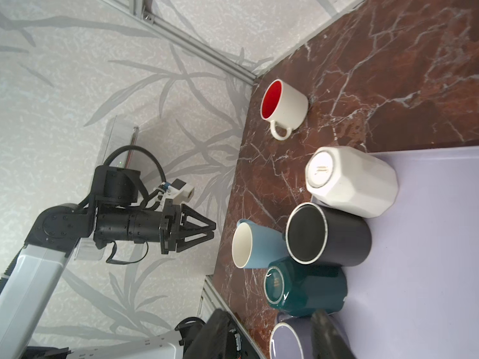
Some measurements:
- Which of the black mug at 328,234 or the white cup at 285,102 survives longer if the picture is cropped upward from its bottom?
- The white cup
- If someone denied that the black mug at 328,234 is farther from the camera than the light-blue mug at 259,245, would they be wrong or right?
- Right
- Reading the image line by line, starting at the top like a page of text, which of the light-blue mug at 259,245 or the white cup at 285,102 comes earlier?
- The white cup
